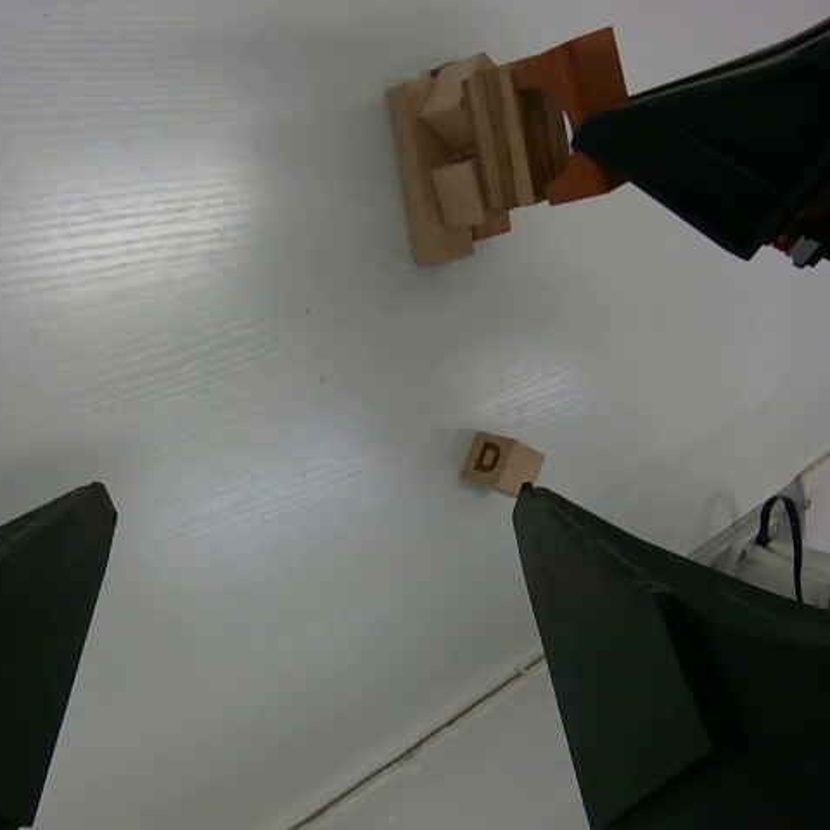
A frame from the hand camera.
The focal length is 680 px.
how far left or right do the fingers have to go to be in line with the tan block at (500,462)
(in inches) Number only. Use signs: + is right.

+3.9

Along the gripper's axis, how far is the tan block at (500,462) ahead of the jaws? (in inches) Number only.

5.7

